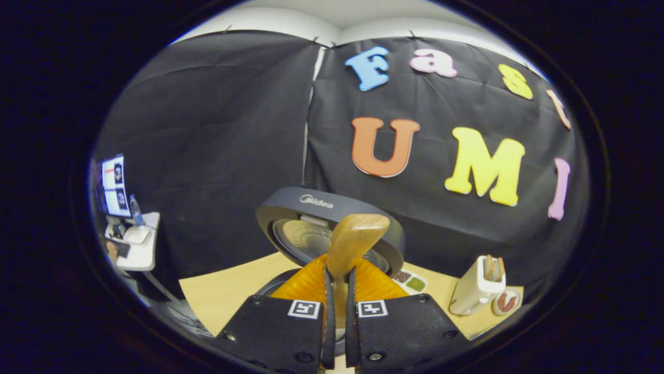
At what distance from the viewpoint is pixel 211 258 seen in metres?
0.81

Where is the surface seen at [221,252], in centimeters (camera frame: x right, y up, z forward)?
(-77.0, -47.7, 86.3)

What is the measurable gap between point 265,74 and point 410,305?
1124 millimetres

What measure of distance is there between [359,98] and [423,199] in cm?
61.1

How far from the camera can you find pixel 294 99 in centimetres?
71.3

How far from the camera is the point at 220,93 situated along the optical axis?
2.073 ft

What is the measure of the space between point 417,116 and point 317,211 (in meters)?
0.71

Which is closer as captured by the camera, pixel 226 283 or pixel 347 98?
pixel 226 283

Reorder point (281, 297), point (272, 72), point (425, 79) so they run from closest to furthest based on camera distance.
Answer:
point (281, 297)
point (425, 79)
point (272, 72)

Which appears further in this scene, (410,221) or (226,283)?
(410,221)

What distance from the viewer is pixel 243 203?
81.4 cm

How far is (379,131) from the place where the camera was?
686mm

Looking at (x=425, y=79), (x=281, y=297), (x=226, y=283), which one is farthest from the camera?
(x=425, y=79)

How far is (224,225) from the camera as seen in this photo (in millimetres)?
839

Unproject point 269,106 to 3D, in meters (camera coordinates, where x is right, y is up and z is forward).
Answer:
(-0.338, 0.499, 0.715)

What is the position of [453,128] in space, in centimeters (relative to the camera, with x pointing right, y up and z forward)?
(50.5, 30.1, 52.1)

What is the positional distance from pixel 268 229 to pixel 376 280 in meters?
0.17

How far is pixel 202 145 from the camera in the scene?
27.20 inches

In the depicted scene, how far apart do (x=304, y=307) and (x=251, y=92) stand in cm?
105.7

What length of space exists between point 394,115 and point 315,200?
2.271ft

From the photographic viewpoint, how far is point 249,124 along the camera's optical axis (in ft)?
2.43

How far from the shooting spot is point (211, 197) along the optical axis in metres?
0.79

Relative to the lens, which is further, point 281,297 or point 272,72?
point 272,72
